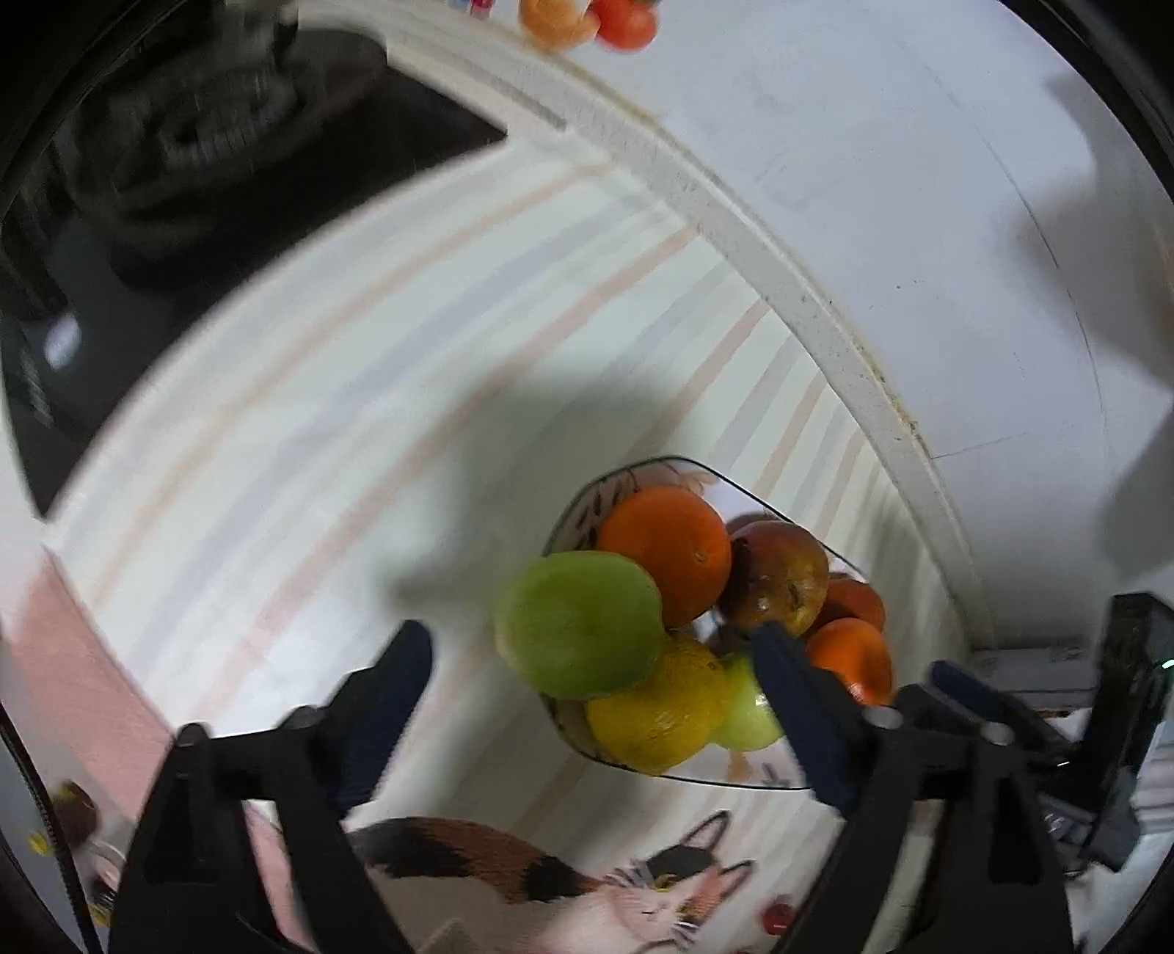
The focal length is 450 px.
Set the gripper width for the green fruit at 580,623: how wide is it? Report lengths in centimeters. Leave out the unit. 5.8
